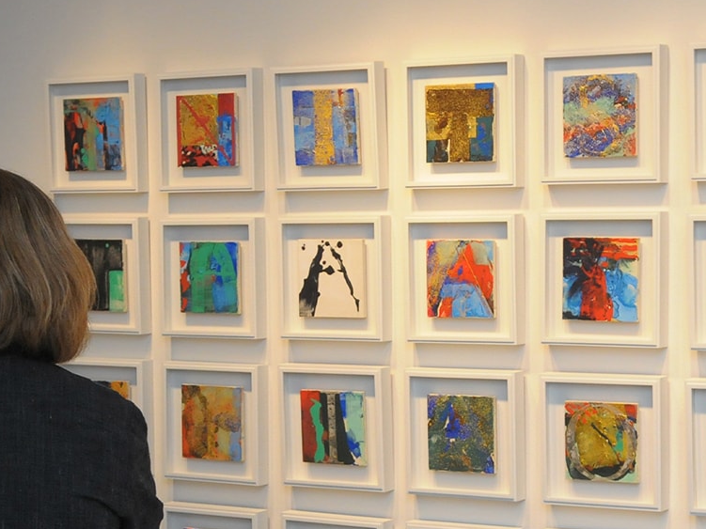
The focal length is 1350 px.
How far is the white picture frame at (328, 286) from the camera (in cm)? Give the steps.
Opposite edges: (334, 214), (334, 340)
True size ≈ 26.6 cm
Size in the image = 340 − 214 = 126 px
Distance from the camera = focal length × true size ÷ size in the image = 1350 × 26.6 ÷ 126 = 285.0 cm
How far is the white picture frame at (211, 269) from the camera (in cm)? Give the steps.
Opposite edges: (211, 215), (211, 337)
True size ≈ 26.8 cm
Size in the image = 337 − 215 = 122 px
Distance from the camera = focal length × true size ÷ size in the image = 1350 × 26.8 ÷ 122 = 296.6 cm
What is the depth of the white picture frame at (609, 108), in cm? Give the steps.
Opposite edges: (603, 49), (603, 183)
True size ≈ 25.7 cm
Size in the image = 183 − 49 = 134 px
Distance from the camera = focal length × true size ÷ size in the image = 1350 × 25.7 ÷ 134 = 258.9 cm
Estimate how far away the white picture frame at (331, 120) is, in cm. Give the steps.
Opposite edges: (329, 65), (329, 190)
True size ≈ 26.1 cm
Size in the image = 190 − 65 = 125 px
Distance from the camera = focal length × true size ÷ size in the image = 1350 × 26.1 ÷ 125 = 281.9 cm
